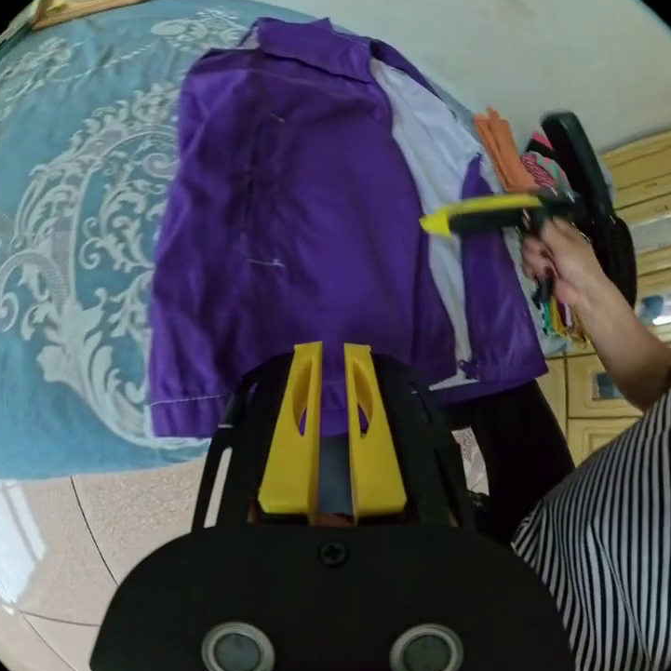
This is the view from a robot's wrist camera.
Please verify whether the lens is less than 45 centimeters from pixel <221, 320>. yes
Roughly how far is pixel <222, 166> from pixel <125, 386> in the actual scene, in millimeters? Straight-line distance, pixel <222, 166> to pixel <125, 386>: 214 millimeters.
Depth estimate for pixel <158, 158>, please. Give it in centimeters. Looking through the camera, pixel <158, 158> is about 20.6 centimeters away.
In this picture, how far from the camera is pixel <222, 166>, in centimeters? The distance between the lens and pixel <222, 166> is 20.6 centimeters.
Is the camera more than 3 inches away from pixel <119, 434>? yes
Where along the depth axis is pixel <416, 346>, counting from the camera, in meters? Seen from the camera, pixel <416, 346> lies at a depth of 0.302 meters.
